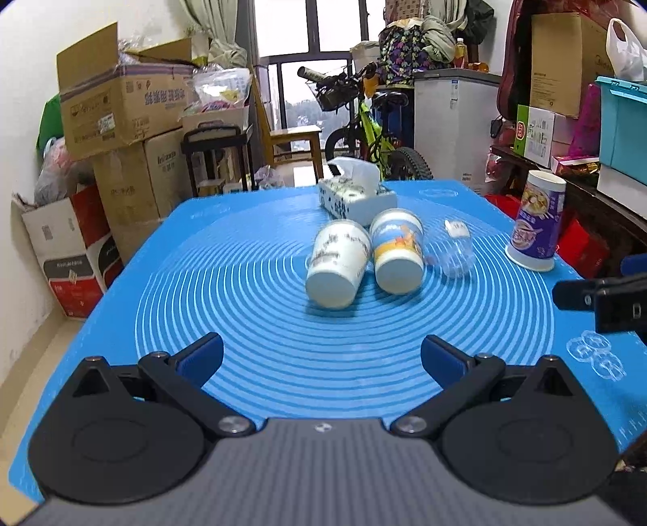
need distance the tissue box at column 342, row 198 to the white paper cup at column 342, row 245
I'd say 17 centimeters.
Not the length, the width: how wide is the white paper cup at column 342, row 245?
Best guess: 6 centimeters.
